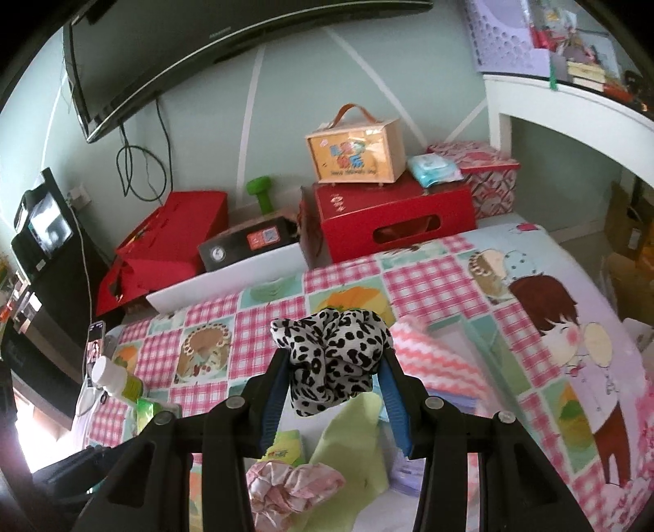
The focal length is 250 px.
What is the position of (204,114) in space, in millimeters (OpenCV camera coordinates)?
(-349, -479, 504)

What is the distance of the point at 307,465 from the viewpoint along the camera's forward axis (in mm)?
167

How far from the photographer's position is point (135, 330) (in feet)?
1.501

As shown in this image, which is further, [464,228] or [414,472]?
[464,228]

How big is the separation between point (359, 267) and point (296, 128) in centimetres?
44.9

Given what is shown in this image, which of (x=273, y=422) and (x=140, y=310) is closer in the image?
(x=273, y=422)

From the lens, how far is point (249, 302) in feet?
1.382

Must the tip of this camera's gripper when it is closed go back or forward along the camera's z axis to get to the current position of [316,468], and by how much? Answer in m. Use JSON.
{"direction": "forward", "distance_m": 0.038}

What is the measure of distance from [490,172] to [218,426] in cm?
67.3

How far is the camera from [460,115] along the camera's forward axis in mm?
547

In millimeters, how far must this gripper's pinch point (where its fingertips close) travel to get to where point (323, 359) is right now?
20

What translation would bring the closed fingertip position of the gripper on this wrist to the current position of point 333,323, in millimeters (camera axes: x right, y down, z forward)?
(0, -18, 0)

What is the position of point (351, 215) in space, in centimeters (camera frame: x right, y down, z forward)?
(3.9, -14.4, 47.9)

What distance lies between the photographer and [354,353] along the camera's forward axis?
0.109 metres

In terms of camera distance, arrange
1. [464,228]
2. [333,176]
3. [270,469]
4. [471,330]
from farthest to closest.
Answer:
[333,176] → [464,228] → [471,330] → [270,469]

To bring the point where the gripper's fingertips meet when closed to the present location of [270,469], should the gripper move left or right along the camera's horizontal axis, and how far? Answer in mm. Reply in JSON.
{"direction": "left", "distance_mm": 52}

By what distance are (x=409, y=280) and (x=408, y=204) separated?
0.195m

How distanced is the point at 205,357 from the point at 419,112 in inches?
30.87

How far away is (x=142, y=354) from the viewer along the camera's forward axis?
0.398 metres

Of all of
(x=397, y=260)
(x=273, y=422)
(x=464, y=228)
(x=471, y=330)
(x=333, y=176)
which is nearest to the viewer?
(x=273, y=422)

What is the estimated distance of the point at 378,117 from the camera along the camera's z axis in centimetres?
56.5

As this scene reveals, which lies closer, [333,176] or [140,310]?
[333,176]

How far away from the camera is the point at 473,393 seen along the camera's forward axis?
0.578ft

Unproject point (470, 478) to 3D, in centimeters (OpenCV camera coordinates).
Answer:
(11.6, 15.9, 14.0)

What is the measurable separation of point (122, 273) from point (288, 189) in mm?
571

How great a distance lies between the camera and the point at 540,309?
25.8cm

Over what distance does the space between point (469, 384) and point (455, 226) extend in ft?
1.317
